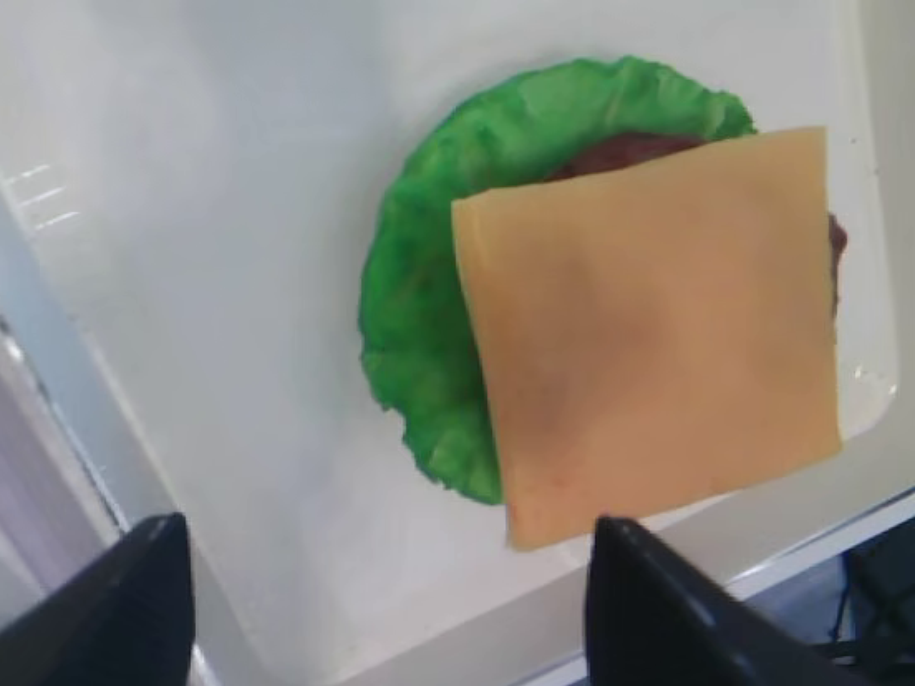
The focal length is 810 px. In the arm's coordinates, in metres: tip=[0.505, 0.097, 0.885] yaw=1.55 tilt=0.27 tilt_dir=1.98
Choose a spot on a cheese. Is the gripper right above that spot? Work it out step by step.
Cheese: pixel (650, 330)
Where the gripper would land: (291, 368)
Error right in the image: about 0.078 m
Error up in the image: about 0.016 m
Image right, in the arm's axes = (cos(yaw), sin(yaw)) = (cos(1.55), sin(1.55)) = (0.021, 1.000)
Image up, in the arm's axes = (-sin(yaw), cos(yaw)) = (-1.000, 0.021)
Move = error right * image right + error up * image up = 0.078 * (0.021, 1.000) + 0.016 * (-1.000, 0.021) = (-0.014, 0.078) m
Goal = tip + move = (0.505, 0.097) + (-0.014, 0.078) = (0.491, 0.175) m
Distance to move = sqrt((-0.014)^2 + 0.078^2) = 0.079 m
Lined up (within 0.02 m)? 0.079 >= 0.02, so no
